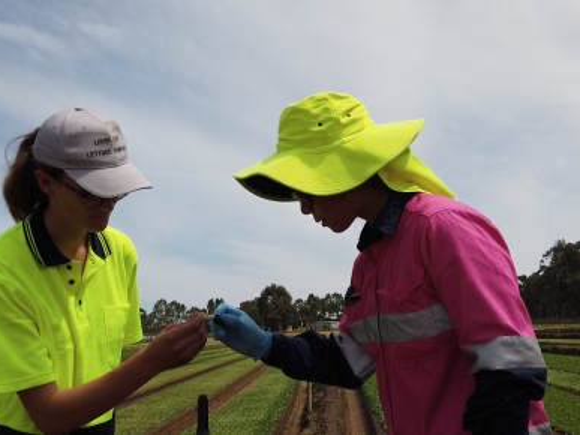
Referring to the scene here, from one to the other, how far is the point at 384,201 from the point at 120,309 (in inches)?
41.6

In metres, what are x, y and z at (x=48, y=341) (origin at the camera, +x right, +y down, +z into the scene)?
(-0.76, 0.39, 1.93)

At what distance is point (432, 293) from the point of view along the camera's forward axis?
1808mm

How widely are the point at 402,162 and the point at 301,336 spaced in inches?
36.6

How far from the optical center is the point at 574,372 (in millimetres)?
22874

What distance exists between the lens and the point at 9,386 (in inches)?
70.4

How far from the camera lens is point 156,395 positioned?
2008 centimetres

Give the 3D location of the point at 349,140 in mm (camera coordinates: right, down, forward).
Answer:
(203, -260, 2038)

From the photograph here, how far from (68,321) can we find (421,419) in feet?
3.86

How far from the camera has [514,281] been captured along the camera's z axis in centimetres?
169

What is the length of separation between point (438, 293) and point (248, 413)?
14677 mm

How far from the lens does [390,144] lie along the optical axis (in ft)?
6.39

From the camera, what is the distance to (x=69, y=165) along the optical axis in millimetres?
1954

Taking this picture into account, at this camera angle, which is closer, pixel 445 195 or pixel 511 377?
pixel 511 377

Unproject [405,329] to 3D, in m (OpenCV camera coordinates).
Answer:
(0.36, 0.35, 1.87)

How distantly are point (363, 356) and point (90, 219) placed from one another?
3.77 ft

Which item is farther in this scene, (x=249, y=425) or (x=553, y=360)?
(x=553, y=360)

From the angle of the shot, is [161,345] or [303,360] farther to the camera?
[303,360]

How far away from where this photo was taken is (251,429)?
13103mm

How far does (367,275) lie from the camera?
7.12 ft

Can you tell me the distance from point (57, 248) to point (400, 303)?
3.78 feet

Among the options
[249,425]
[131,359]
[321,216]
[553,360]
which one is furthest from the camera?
[553,360]

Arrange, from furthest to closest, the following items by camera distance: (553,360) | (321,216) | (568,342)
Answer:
(568,342) > (553,360) > (321,216)
